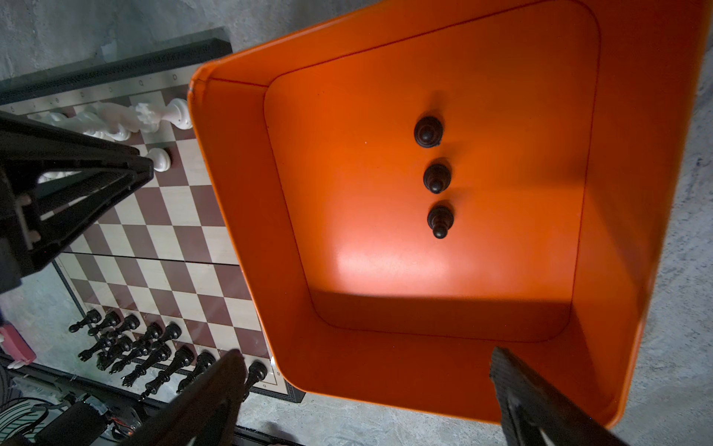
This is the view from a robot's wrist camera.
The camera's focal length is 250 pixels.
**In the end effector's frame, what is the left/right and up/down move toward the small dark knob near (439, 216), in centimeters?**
right 4.5 centimeters, then up 2.2 centimeters

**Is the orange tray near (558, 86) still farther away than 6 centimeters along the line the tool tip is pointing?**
yes

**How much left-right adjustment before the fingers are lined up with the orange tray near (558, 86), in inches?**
right 3.7 inches

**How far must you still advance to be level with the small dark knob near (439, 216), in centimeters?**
7.3 centimeters

